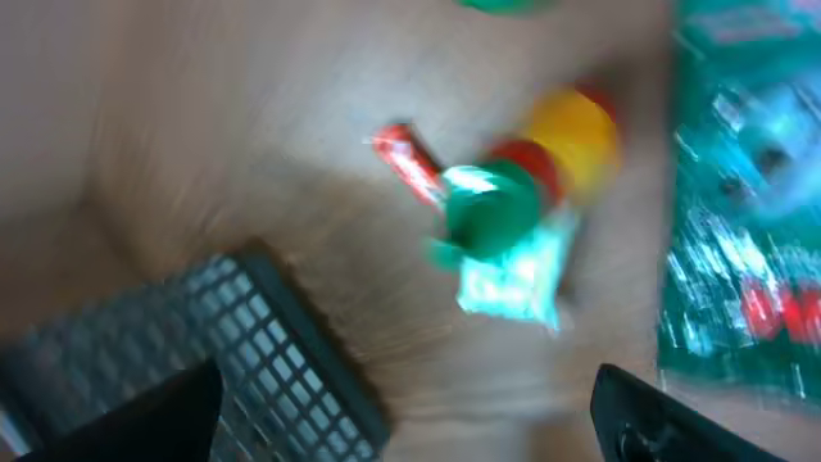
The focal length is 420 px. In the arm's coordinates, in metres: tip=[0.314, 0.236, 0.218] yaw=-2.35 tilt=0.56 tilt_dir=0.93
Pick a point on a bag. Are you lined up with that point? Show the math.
Bag: pixel (744, 231)
Where the gripper would land: (563, 182)
Offset right in the image ≈ 0.088 m
Offset up in the image ≈ -0.035 m
Image right, in the arm's axes = (cos(yaw), sin(yaw)) = (cos(-2.35), sin(-2.35)) = (-0.703, -0.711)
Image up, in the arm's axes = (-sin(yaw), cos(yaw)) = (0.711, -0.703)
Move = offset right * image right + offset up * image up = 0.088 * (-0.703, -0.711) + (-0.035) * (0.711, -0.703) = (-0.087, -0.038) m
New position = tip + move = (0.314, 0.236) + (-0.087, -0.038) = (0.227, 0.198) m
Length of the move = sqrt((-0.087)^2 + (-0.038)^2) = 0.095 m
Lined up (within 0.02 m)? 0.095 >= 0.02, so no
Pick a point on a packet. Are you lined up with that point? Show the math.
Packet: pixel (513, 275)
Where the gripper would land: (563, 182)
Offset right in the image ≈ -0.030 m
Offset up in the image ≈ -0.096 m
Image right, in the arm's axes = (cos(yaw), sin(yaw)) = (cos(-2.35), sin(-2.35)) = (-0.703, -0.711)
Image up, in the arm's axes = (-sin(yaw), cos(yaw)) = (0.711, -0.703)
Move = offset right * image right + offset up * image up = -0.030 * (-0.703, -0.711) + (-0.096) * (0.711, -0.703) = (-0.047, 0.089) m
New position = tip + move = (0.314, 0.236) + (-0.047, 0.089) = (0.267, 0.325) m
Length of the move = sqrt((-0.047)^2 + 0.089^2) = 0.101 m
Lined up (within 0.02 m)? 0.101 >= 0.02, so no
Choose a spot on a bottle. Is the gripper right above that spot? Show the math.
Bottle: pixel (494, 207)
Where the gripper would land: (563, 182)
Offset right in the image ≈ -0.022 m
Offset up in the image ≈ -0.006 m
Image right, in the arm's axes = (cos(yaw), sin(yaw)) = (cos(-2.35), sin(-2.35)) = (-0.703, -0.711)
Image up, in the arm's axes = (-sin(yaw), cos(yaw)) = (0.711, -0.703)
Move = offset right * image right + offset up * image up = -0.022 * (-0.703, -0.711) + (-0.006) * (0.711, -0.703) = (0.011, 0.020) m
New position = tip + move = (0.314, 0.236) + (0.011, 0.020) = (0.325, 0.256) m
Length of the move = sqrt(0.011^2 + 0.020^2) = 0.023 m
Lined up (within 0.02 m)? 0.023 >= 0.02, so no
